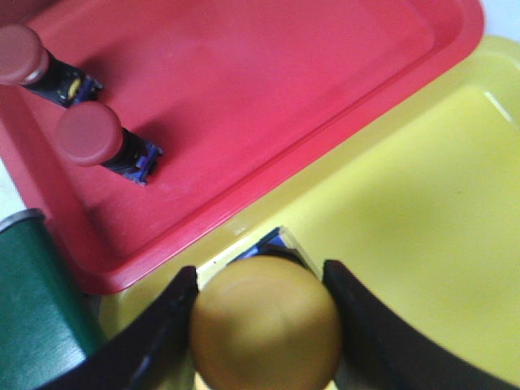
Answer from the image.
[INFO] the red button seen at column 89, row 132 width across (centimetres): 3.8
